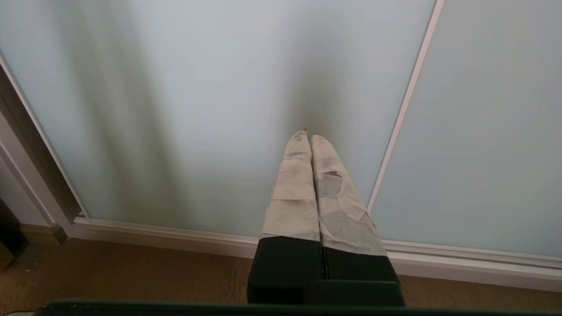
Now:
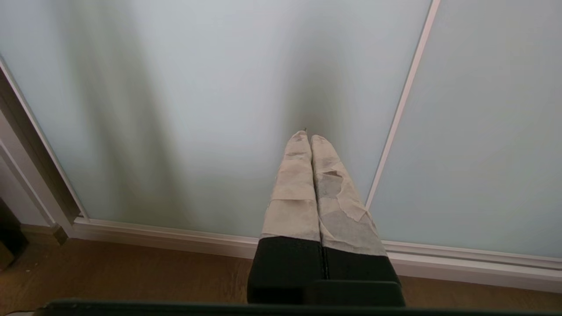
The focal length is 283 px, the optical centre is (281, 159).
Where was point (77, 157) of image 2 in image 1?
[77, 156]
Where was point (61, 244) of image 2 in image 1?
[61, 244]
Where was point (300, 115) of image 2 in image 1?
[301, 114]
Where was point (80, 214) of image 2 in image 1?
[80, 214]
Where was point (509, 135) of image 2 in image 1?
[512, 134]
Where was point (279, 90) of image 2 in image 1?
[280, 89]
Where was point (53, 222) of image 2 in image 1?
[53, 222]
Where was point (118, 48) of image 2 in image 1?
[118, 47]
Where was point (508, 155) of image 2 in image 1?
[511, 155]
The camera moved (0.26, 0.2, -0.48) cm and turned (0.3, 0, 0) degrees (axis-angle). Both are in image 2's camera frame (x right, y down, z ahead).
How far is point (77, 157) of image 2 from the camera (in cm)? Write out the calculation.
In image 1: (77, 156)
Lens distortion: small
With the camera's turn undone = (77, 156) rotated by (-0.3, 0, 0) degrees = (77, 157)
Parallax in x = 77 - 77 = 0 px, too small to triangulate
Estimated depth: about 73.1 cm
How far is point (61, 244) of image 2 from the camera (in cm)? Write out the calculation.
In image 1: (61, 244)
Lens distortion: small
With the camera's turn undone = (61, 244) rotated by (-0.3, 0, 0) degrees = (61, 246)
Parallax in y = 246 - 244 = 2 px, too small to triangulate
Estimated depth: about 90.8 cm
